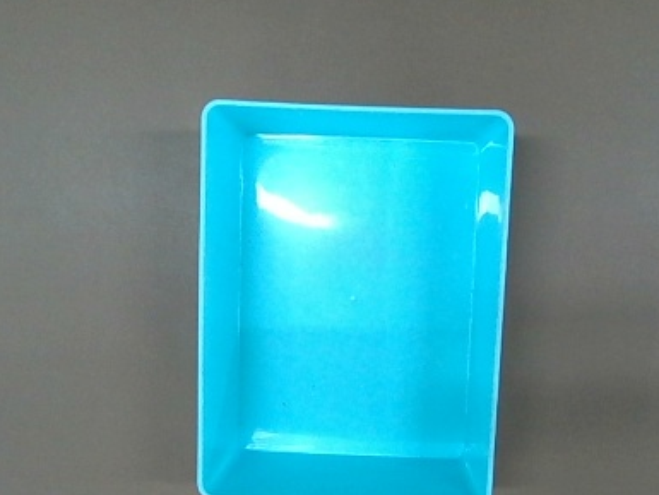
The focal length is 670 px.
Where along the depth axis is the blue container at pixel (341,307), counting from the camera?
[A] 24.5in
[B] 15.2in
A
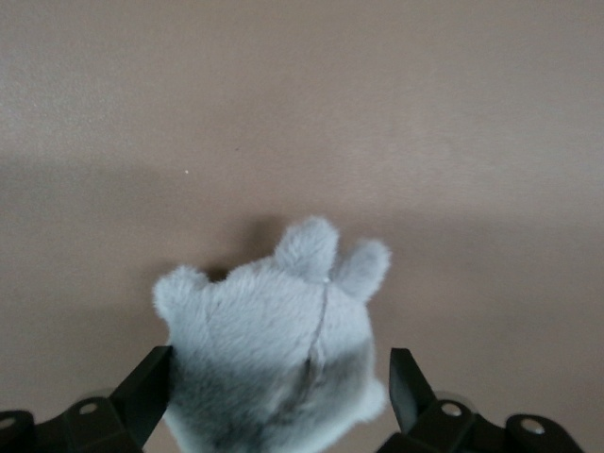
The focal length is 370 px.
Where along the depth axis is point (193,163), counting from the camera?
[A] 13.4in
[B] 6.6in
B
